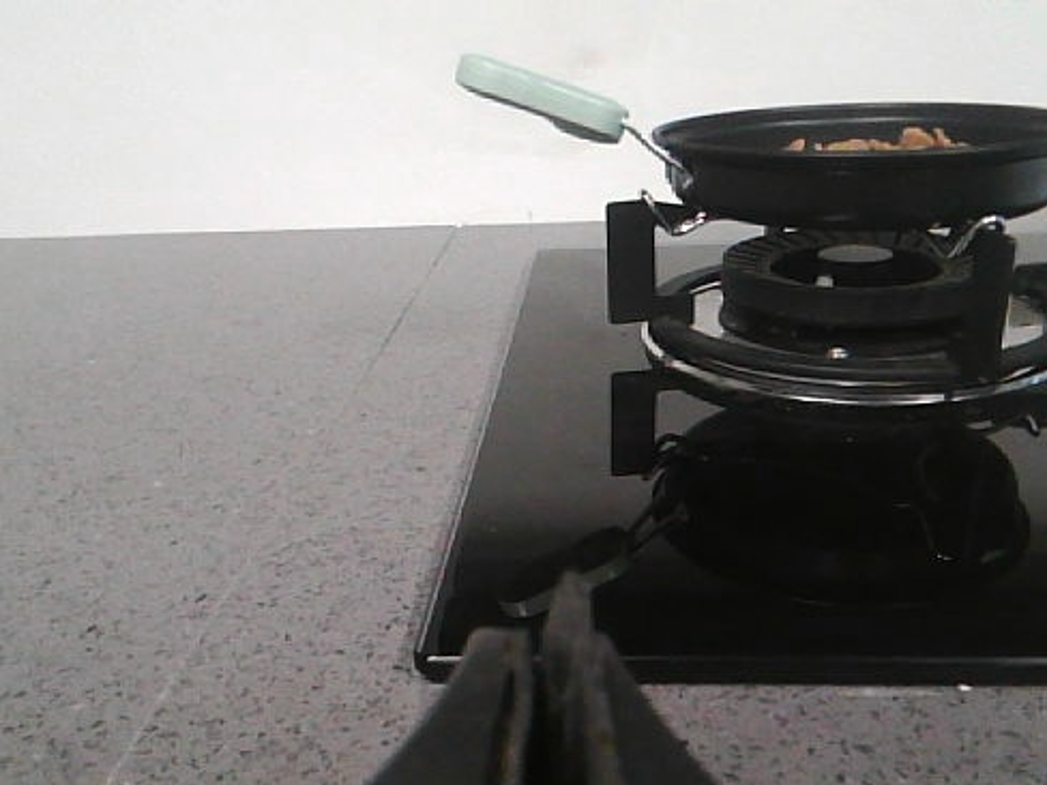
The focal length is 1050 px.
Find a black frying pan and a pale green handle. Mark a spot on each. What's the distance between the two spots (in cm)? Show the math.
Black frying pan: pixel (732, 170), depth ≈ 37.4 cm
Pale green handle: pixel (588, 116), depth ≈ 38.4 cm
Difference in the image plane ≈ 5.5 cm
Depth difference = 38.4 - 37.4 = 1.0 cm
Distance = sqrt(difference in the image plane^2 + depth difference^2) = sqrt(5.5^2 + 1.0^2) = 5.6 cm
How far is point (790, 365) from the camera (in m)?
0.383
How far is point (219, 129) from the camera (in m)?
0.700
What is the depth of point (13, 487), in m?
0.363
